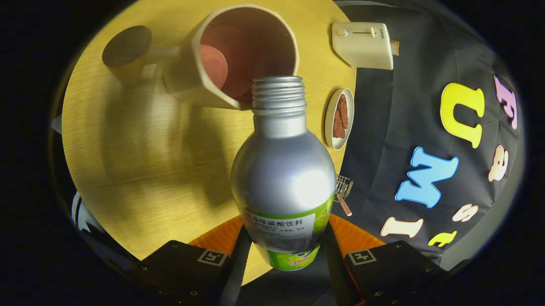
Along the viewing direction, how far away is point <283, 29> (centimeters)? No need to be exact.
9
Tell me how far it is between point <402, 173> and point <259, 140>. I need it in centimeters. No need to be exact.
81
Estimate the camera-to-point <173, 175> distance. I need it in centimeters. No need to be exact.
18
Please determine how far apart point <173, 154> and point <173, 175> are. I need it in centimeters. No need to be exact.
3
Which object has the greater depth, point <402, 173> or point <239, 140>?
point <402, 173>
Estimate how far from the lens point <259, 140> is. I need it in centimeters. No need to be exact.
8
